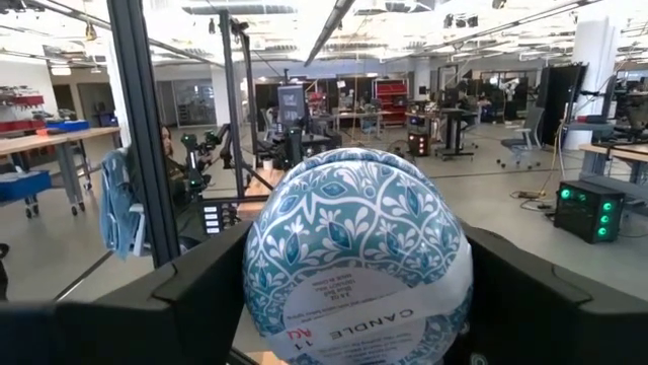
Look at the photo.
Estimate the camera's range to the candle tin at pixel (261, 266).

8.3cm or so.

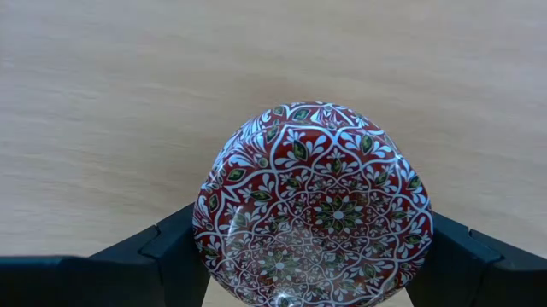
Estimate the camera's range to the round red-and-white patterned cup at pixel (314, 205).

7.0cm or so.

